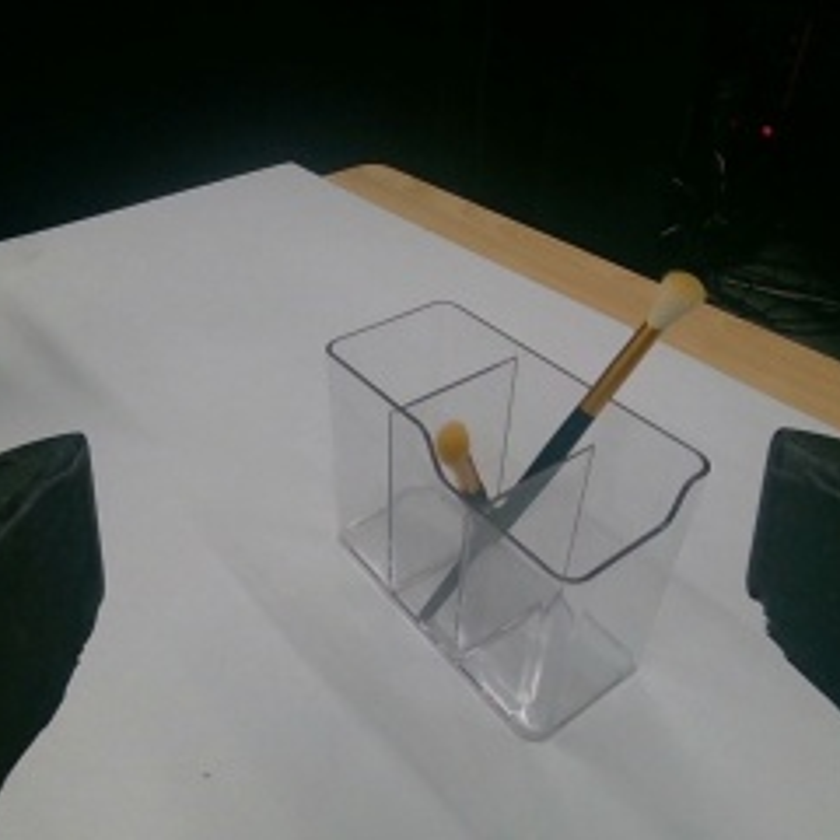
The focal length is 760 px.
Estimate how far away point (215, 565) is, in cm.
33.1
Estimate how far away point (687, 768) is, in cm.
25.6
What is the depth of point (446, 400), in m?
0.27
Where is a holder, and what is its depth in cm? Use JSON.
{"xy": [523, 575], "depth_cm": 22.5}
